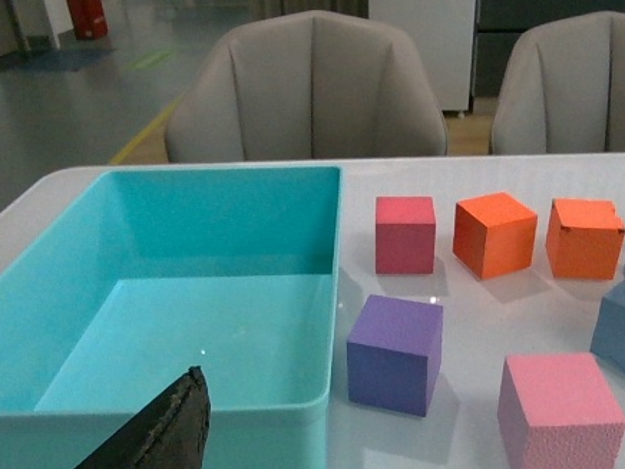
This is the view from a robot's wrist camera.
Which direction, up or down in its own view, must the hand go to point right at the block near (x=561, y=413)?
down

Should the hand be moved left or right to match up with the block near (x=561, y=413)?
right

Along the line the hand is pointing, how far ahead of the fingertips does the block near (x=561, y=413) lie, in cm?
16.4

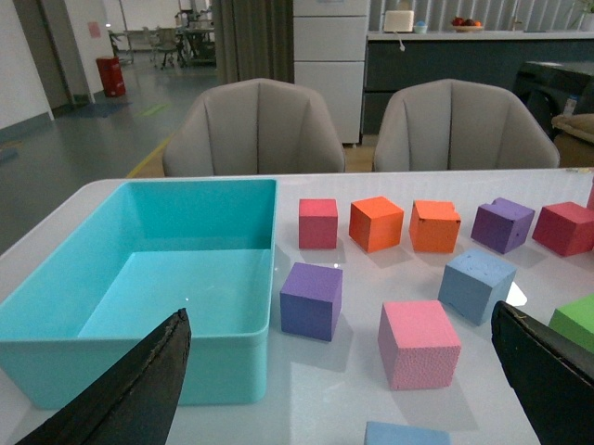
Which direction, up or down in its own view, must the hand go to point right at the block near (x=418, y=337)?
down

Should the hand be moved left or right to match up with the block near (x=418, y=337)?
right

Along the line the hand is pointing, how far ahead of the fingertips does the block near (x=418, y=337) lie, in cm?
16.5

